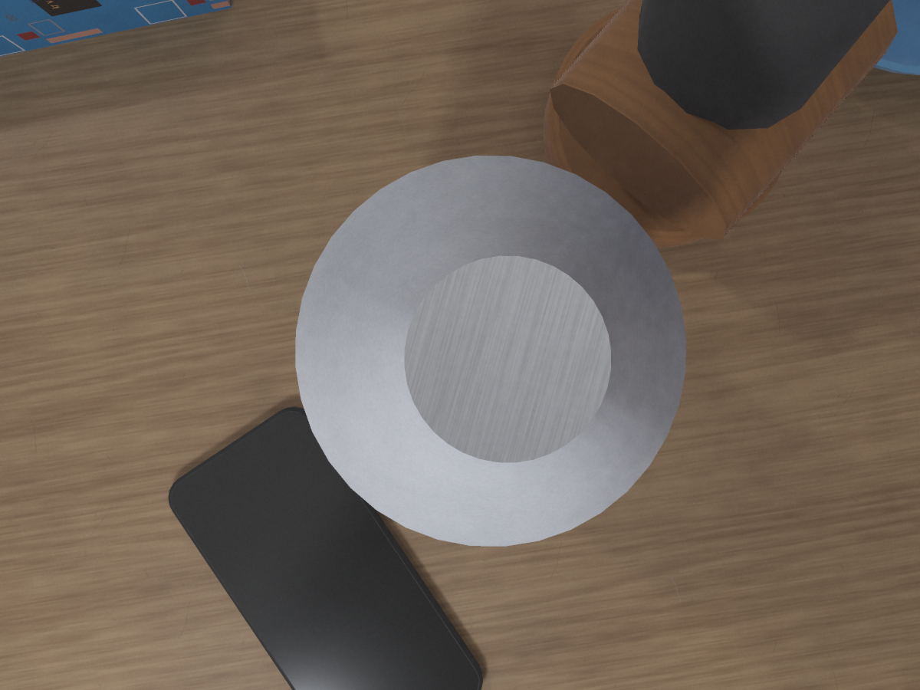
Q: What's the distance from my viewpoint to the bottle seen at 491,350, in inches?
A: 6 in
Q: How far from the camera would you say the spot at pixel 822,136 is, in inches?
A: 18 in
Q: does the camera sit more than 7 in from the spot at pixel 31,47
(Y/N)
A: Y
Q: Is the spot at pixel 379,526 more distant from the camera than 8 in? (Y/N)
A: Y
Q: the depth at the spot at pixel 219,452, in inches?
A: 18 in
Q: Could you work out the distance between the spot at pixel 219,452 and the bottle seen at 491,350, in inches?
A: 13 in
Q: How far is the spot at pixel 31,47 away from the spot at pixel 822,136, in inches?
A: 14 in
